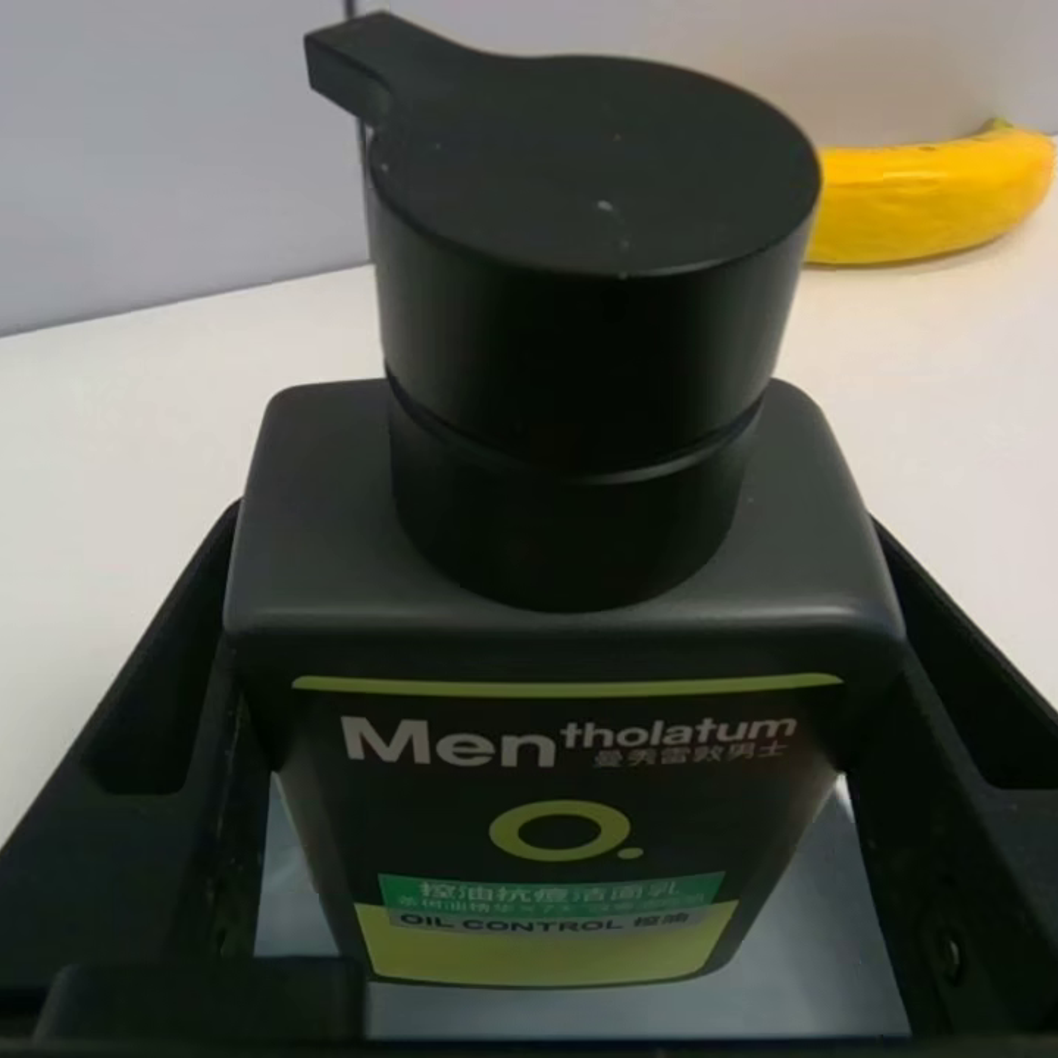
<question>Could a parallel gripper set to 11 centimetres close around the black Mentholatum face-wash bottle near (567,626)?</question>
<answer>Yep.</answer>
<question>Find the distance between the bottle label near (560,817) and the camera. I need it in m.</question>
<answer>Seen from the camera, the bottle label near (560,817) lies at a depth of 0.10 metres.</answer>
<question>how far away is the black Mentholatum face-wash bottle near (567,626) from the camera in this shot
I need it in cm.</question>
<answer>In this image, the depth of the black Mentholatum face-wash bottle near (567,626) is roughly 8 centimetres.</answer>
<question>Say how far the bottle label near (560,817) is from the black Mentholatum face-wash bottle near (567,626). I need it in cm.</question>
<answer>The straight-line distance between the bottle label near (560,817) and the black Mentholatum face-wash bottle near (567,626) is 3 centimetres.</answer>
